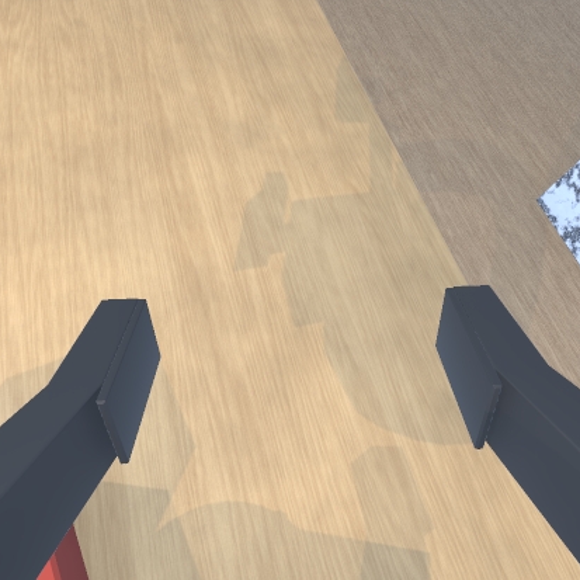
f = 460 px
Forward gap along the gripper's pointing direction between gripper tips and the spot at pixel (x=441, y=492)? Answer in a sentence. It's 4.3 centimetres.
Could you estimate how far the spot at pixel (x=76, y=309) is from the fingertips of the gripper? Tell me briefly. Around 17.0 centimetres to the spot at pixel (x=76, y=309).
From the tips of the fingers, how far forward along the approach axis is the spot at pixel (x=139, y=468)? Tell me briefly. The spot at pixel (x=139, y=468): 3.7 centimetres.
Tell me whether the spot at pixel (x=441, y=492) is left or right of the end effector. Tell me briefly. Right, as far as I can tell.
